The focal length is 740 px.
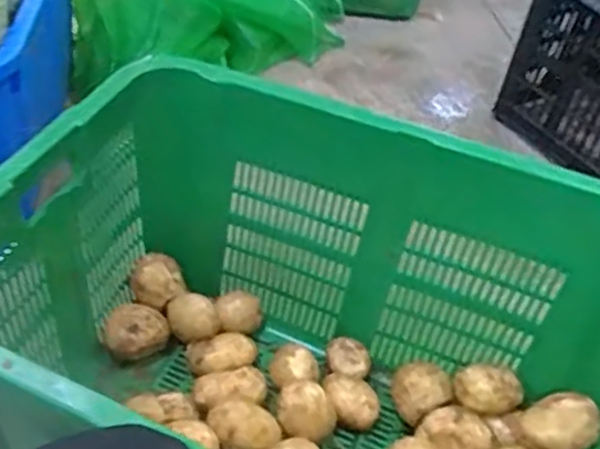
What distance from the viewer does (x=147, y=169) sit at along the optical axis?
1.21 metres

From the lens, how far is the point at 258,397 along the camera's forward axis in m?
0.88

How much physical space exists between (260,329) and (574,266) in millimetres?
413

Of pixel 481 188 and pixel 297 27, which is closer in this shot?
pixel 481 188

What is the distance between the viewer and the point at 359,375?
3.150 ft

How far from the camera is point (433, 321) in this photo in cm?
94.7

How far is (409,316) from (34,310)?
0.46 meters

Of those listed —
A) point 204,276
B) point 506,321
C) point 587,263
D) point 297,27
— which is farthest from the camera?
point 297,27

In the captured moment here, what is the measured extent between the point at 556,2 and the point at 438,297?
72.9 cm

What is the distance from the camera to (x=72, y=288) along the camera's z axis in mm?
1131

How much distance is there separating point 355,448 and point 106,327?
34.8 centimetres

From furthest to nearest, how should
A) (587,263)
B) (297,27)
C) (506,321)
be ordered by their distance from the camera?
(297,27) → (506,321) → (587,263)

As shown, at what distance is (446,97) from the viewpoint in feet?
5.34

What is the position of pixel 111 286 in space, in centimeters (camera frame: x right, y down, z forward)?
(-25.5, 8.3, 97.0)

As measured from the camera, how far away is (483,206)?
83.7cm

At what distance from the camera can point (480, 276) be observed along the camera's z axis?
2.919ft

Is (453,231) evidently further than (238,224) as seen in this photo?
No

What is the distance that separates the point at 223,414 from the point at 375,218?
29.4 centimetres

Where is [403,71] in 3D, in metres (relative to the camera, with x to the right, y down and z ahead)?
(0.228, -0.343, 1.729)

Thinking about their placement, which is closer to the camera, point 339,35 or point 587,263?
point 587,263

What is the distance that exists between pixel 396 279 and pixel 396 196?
118mm

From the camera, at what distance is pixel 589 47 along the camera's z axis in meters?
1.39

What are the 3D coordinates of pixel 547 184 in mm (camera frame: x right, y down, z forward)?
(248, -39, 796)
